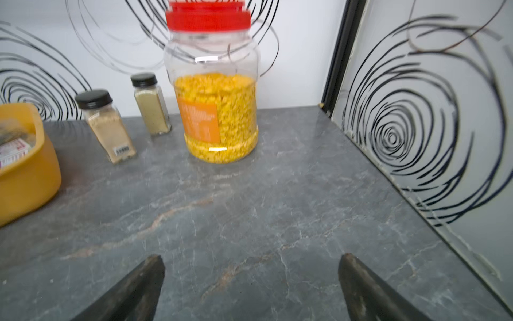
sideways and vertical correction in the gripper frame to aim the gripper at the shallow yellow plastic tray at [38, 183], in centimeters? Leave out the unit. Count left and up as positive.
[27.1, -3.8]
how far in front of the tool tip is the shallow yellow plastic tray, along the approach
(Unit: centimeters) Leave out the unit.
12.6
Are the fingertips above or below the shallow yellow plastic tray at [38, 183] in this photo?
below
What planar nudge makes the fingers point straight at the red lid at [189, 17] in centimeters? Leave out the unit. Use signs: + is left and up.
[6.9, 13.1]
